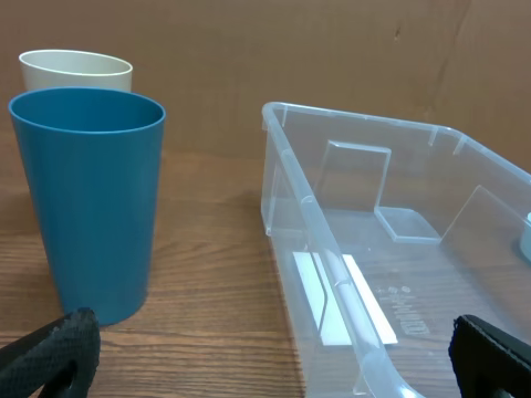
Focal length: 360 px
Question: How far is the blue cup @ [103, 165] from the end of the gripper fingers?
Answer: about 15.6 centimetres

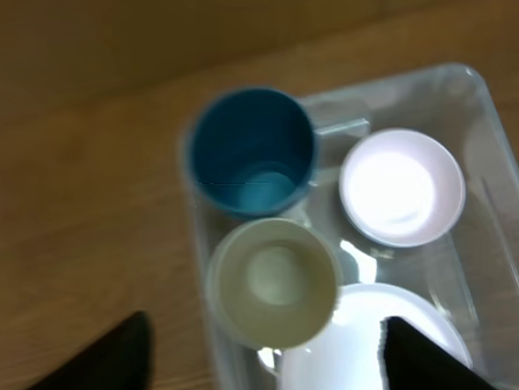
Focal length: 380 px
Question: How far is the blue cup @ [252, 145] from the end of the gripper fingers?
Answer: about 25.8 centimetres

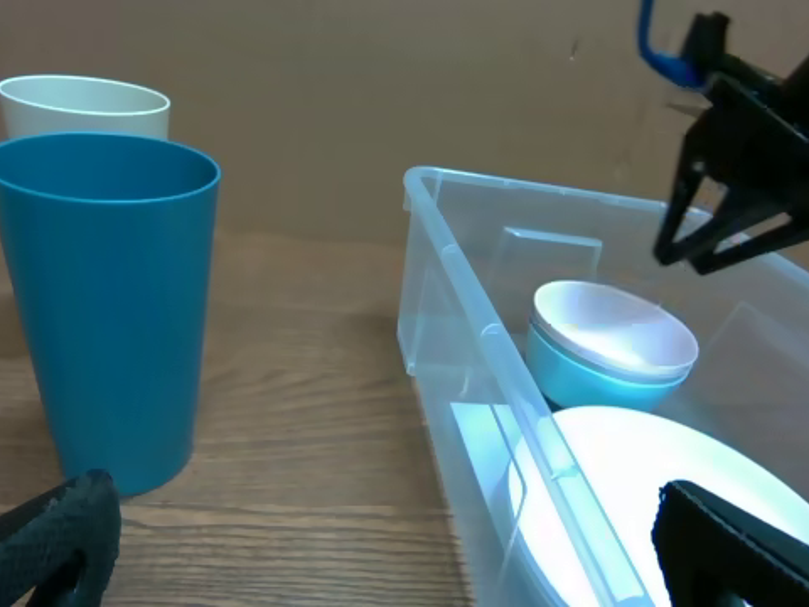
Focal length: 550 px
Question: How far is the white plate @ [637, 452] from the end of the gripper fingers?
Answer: about 29.9 centimetres

